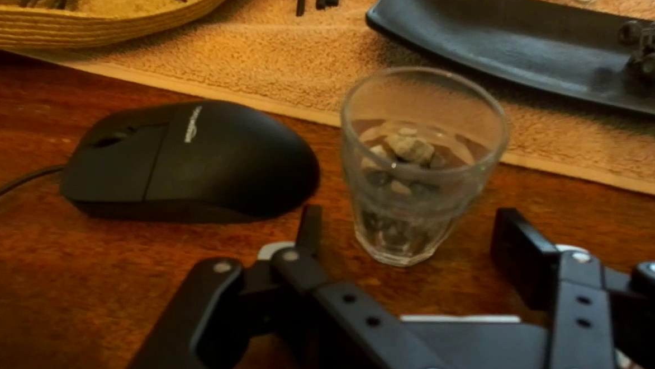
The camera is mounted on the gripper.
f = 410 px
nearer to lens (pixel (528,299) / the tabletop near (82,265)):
pixel (528,299)
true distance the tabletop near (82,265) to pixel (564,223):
20.0 cm
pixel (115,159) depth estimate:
16.5 cm
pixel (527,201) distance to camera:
18.5 cm
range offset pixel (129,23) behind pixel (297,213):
4.8 cm
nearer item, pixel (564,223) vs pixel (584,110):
pixel (564,223)
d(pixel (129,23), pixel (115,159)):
10.3 cm
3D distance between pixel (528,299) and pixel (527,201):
6.4 cm
